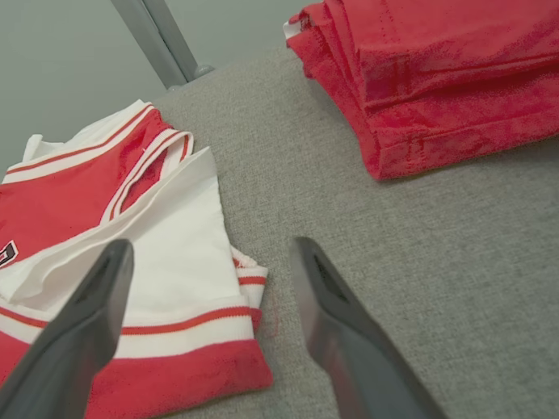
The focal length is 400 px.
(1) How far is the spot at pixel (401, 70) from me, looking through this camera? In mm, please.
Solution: 169 millimetres
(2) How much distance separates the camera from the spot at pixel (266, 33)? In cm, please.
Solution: 64.9 centimetres
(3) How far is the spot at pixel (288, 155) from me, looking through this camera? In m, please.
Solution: 0.226 metres
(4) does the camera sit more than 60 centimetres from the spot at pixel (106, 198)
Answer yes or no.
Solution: No
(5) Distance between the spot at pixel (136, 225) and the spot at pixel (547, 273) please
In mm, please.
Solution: 169 millimetres
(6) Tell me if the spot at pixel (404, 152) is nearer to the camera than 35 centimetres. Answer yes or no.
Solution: Yes
